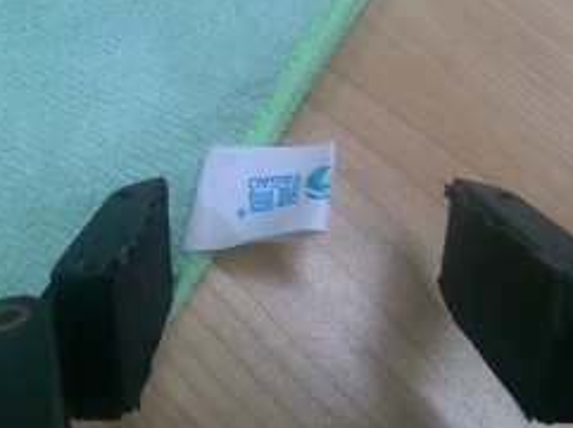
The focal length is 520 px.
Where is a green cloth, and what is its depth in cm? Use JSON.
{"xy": [20, 51], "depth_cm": 12.9}
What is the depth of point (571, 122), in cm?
13.4
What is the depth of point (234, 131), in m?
0.126
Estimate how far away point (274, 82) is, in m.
0.133
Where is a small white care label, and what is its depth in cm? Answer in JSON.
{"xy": [265, 186], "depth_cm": 11.2}
